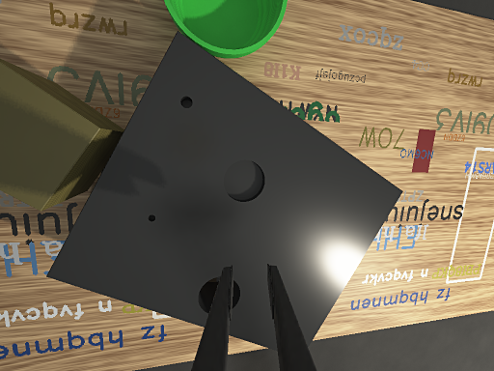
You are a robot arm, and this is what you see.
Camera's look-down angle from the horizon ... 73°
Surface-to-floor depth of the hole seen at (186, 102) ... 1.2 centimetres
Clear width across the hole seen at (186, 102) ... 0.7 centimetres
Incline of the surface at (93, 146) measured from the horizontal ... 89°
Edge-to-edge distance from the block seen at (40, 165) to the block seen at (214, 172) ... 0.7 centimetres
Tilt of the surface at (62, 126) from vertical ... 90°
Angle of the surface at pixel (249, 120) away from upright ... 90°
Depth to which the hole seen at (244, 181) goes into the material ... 0.5 centimetres
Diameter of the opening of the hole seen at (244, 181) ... 2.9 centimetres
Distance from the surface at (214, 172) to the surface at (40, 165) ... 9.1 centimetres
